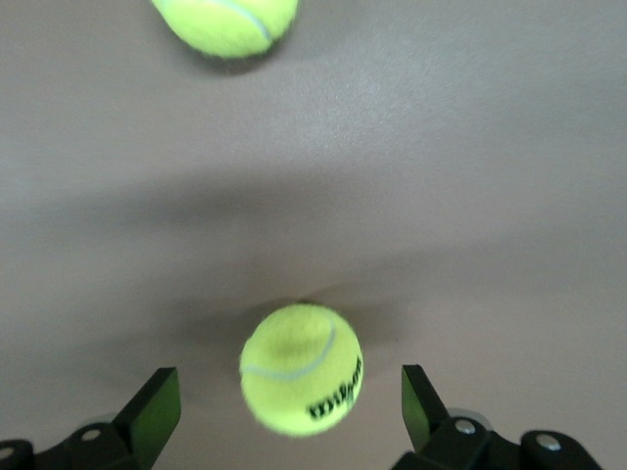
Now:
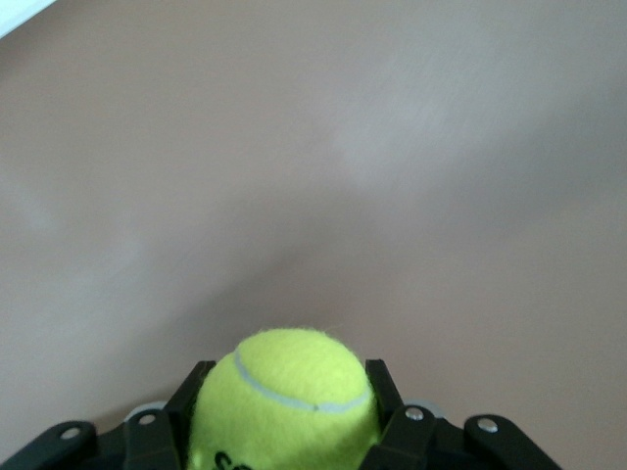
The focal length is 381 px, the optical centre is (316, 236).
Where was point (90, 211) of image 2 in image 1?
out of view
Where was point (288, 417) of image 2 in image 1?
moved
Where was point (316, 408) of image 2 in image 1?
moved
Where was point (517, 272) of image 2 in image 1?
[205, 227]
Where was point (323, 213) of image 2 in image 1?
out of view
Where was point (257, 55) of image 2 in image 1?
out of view
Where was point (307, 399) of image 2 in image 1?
moved
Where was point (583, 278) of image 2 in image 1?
[293, 260]
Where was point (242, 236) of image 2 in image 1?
out of view
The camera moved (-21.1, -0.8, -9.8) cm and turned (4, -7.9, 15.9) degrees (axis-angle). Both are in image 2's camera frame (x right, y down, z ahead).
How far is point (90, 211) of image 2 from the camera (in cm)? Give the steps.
Match in image 1: out of view, so can't triangulate
Estimated depth: about 34.9 cm
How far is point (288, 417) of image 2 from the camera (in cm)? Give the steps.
Match in image 1: it moved, so can't triangulate
Estimated depth: about 11.1 cm
